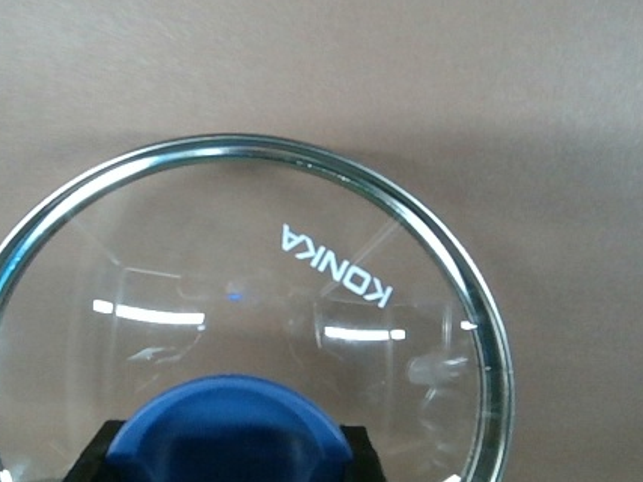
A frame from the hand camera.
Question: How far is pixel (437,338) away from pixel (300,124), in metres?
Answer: 0.096 metres.

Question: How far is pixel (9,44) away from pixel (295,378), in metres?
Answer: 0.170 metres.

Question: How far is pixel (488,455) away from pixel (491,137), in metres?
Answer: 0.119 metres.

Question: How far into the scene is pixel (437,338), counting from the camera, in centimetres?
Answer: 21.3 centimetres.

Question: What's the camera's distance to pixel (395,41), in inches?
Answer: 8.8 inches.

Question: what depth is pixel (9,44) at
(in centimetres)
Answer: 21.6 centimetres.

